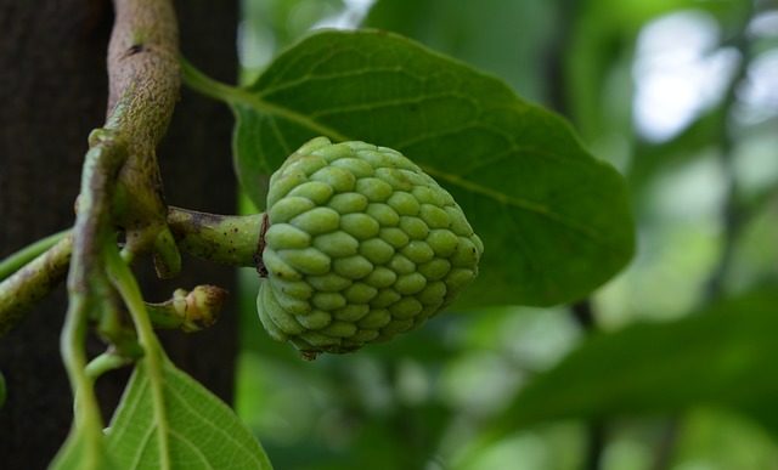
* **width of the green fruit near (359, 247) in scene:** 44 mm
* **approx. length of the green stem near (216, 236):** 18 mm
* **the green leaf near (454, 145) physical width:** 57 mm
